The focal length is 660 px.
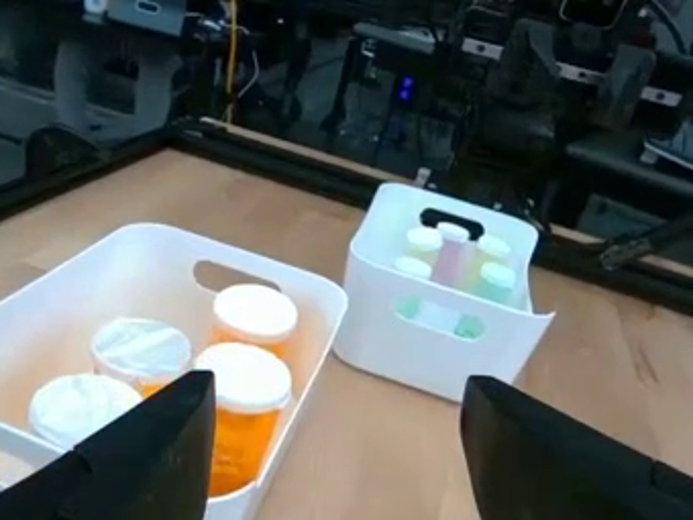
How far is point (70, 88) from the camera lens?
280.7 cm

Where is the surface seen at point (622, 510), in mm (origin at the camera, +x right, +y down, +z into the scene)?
(26, 24, 64)

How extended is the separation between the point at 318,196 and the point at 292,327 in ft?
1.468

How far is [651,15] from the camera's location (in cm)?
53.7

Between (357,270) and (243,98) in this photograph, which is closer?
(357,270)

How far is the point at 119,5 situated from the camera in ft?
6.704

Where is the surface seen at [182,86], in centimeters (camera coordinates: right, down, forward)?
(-63.2, -66.1, 250.2)

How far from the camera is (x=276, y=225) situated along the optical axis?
2.204 ft

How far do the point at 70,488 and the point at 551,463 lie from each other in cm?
5.3

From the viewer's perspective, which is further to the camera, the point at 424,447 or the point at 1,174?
the point at 1,174

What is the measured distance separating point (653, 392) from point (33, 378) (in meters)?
0.471

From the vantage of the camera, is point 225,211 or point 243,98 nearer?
point 225,211

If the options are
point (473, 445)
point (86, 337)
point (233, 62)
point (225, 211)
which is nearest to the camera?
point (473, 445)

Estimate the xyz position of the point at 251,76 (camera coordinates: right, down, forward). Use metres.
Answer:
(-0.381, -0.722, 2.614)

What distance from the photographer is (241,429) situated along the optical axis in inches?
11.60

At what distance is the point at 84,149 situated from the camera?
2.135 ft

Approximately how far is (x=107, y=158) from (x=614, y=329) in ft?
1.734

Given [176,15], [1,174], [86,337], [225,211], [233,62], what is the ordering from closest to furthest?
1. [86,337]
2. [225,211]
3. [176,15]
4. [233,62]
5. [1,174]

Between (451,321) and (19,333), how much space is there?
0.269m

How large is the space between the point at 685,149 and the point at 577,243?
0.441m

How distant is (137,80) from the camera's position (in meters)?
2.650

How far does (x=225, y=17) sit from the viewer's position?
90.06 inches

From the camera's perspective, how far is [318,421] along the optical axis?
0.402 meters
